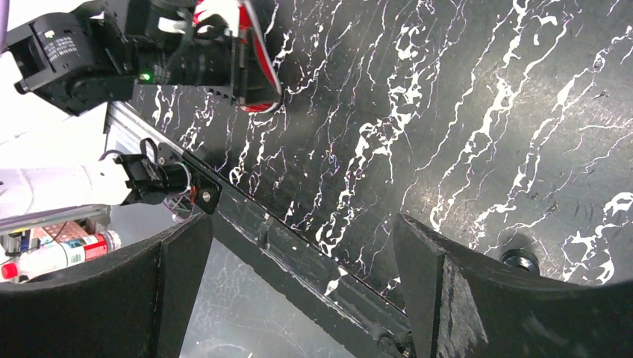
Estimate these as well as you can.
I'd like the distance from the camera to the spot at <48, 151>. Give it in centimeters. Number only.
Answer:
72.0
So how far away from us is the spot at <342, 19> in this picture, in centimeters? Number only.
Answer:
45.2
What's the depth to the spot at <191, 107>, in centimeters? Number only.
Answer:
63.6
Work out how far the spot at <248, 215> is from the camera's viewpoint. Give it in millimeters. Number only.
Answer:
597
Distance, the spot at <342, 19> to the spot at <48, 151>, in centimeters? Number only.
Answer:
71.2
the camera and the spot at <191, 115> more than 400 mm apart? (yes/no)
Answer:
Yes.
